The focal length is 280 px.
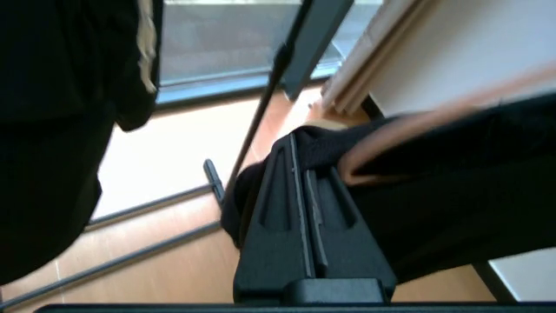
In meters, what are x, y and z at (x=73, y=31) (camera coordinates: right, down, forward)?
(-0.169, -0.104, 0.235)

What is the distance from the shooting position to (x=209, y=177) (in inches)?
46.84

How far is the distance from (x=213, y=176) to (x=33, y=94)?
97.8 cm

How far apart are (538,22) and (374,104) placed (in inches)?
29.18

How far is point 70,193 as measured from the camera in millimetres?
361

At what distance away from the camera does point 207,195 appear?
115.3cm

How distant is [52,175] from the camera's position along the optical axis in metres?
0.31

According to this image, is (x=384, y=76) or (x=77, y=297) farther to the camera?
(x=384, y=76)

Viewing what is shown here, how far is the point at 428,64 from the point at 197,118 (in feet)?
3.62

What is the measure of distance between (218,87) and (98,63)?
1150 millimetres

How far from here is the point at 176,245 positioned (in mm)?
1022

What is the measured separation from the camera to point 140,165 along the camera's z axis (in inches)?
44.76

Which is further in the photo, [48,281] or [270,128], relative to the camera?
[270,128]

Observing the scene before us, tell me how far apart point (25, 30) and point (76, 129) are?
0.471 ft

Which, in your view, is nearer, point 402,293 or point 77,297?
point 77,297

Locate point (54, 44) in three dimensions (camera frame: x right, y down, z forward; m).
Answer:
(-0.169, -0.085, 0.214)

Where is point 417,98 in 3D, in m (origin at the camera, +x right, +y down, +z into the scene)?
(0.711, -0.286, 1.403)

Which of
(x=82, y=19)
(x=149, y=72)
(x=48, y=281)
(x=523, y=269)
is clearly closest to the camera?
(x=82, y=19)

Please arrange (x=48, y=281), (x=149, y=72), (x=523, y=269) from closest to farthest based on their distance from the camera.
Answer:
(x=149, y=72), (x=48, y=281), (x=523, y=269)

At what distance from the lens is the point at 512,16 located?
1.01 meters

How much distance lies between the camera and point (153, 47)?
1.235 feet

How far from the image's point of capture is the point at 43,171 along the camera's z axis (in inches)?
11.73

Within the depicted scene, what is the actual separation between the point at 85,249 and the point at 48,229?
711mm
